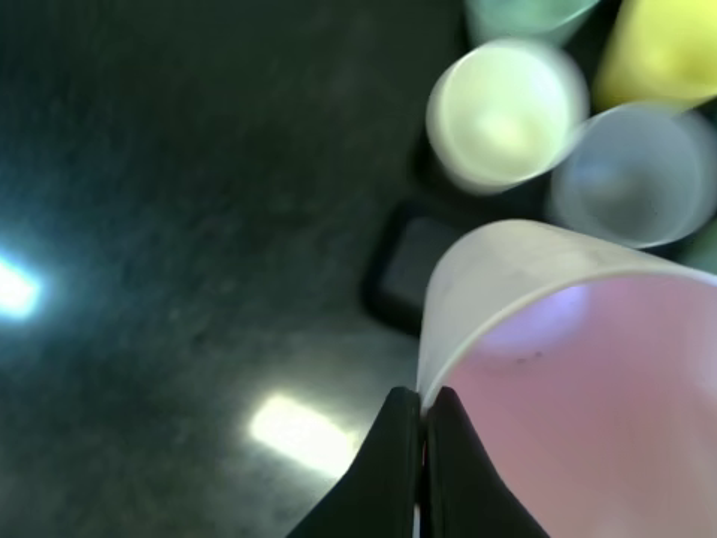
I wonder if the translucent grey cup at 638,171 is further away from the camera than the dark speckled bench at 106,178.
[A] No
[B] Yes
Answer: A
